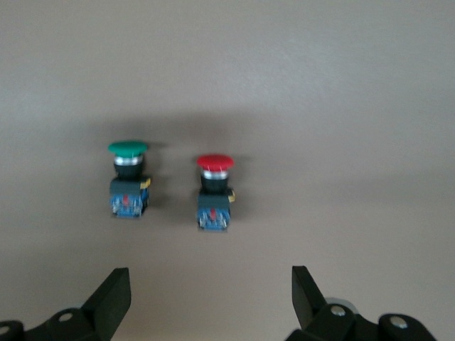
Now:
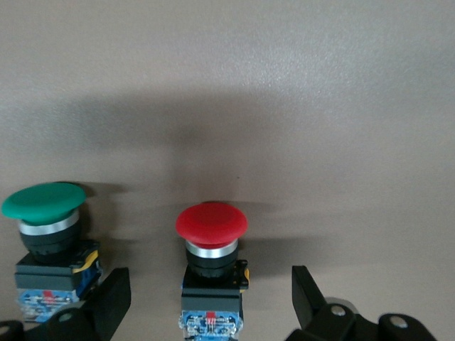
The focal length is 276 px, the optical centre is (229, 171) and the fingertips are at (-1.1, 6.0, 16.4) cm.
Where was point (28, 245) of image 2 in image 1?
[118, 170]
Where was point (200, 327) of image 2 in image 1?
[207, 221]
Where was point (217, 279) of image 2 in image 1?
[216, 191]
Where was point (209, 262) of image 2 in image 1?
[213, 182]
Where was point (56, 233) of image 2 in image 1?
[133, 165]
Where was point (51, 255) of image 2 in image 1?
[128, 177]
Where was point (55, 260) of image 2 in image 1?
[130, 180]
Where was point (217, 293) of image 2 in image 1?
[216, 197]
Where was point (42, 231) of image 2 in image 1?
[126, 163]
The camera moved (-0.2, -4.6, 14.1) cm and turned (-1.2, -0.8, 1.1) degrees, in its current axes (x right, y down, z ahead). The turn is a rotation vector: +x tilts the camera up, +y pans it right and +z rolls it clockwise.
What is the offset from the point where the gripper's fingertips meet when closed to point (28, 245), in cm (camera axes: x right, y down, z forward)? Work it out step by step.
In image 1: (118, 170)
Lens distortion: small
Without the rotation = (118, 170) rotated by (1.2, 0.8, -1.1) degrees = (122, 166)
Parallax in x = 122 - 28 = 94 px
Pixels from centre = 122 - 229 = -107 px
Depth = (focal length * move right - pixels from centre * move ahead) / parallax = (276 * (-0.2) - (-107) * 14.1) / 94 = (-55.2 - (-1508.7)) / 94 = 1453.5 / 94 = 15.5 cm
Right of the camera = (x - centre x) * depth / focal length = (28 - 229) * 15.5 / 276 = -11.3 cm
Down from the camera = (y - centre y) * depth / focal length = (245 - 171) * 15.5 / 276 = 4.2 cm
Offset = (right, down, depth) - fingertips = (-11.3, 4.2, 15.5) - (-1.1, 6.0, 16.4) = (-10.2, -1.8, -0.9) cm
Would the fingertips close on that exact spot? no
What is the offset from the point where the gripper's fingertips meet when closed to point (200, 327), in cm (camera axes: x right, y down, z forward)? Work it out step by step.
In image 1: (207, 221)
Lens distortion: small
Without the rotation = (207, 221) rotated by (1.2, 0.8, -1.1) degrees = (212, 215)
Parallax in y = 215 - 327 = -112 px
Pixels from centre = 215 - 171 = 44 px
Depth = (focal length * move down - pixels from centre * move ahead) / parallax = (276 * (-4.6) - 44 * 14.1) / (-112) = (-1269.6 - 620.4) / (-112) = -1890 / (-112) = 16.9 cm
Right of the camera = (x - centre x) * depth / focal length = (200 - 229) * 16.9 / 276 = -1.8 cm
Down from the camera = (y - centre y) * depth / focal length = (327 - 171) * 16.9 / 276 = 9.6 cm
Offset = (right, down, depth) - fingertips = (-1.8, 9.6, 16.9) - (-1.1, 6.0, 16.4) = (-0.7, 3.6, 0.5) cm
Would the fingertips close on that exact spot? no
